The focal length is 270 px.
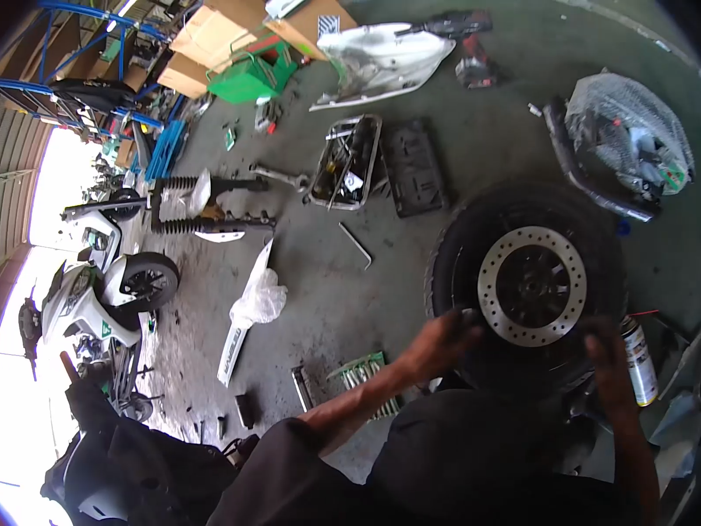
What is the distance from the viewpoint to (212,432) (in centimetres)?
106.6

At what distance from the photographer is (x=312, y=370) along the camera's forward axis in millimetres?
771

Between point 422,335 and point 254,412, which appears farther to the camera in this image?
point 254,412

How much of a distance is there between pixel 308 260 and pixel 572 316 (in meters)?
0.72

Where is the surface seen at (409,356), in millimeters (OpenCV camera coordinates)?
(78, 122, 331)

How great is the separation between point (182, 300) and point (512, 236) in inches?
62.71

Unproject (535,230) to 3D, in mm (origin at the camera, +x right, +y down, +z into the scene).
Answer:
(344, -65, 412)

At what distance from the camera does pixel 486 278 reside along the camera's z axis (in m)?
0.45

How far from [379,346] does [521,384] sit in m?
0.36

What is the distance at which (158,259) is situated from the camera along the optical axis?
1.18m

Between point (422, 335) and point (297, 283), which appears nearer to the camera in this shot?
point (422, 335)

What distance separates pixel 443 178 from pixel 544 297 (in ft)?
1.21

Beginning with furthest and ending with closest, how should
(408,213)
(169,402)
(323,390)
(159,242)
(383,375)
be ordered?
(159,242)
(169,402)
(323,390)
(408,213)
(383,375)

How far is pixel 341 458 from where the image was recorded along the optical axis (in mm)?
338

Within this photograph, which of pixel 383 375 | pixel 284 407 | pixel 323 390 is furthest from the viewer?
pixel 284 407

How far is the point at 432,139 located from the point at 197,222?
74.8cm

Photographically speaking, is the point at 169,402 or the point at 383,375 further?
the point at 169,402

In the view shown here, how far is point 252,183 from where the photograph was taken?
95.2cm

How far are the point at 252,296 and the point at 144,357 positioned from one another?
1978 millimetres

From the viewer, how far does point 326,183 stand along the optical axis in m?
0.78

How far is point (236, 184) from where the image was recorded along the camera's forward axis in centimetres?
95.3

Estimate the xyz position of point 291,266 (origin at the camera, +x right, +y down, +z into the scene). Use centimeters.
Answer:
(-19.4, 1.2, 87.4)

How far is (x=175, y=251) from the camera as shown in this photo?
150.4 centimetres
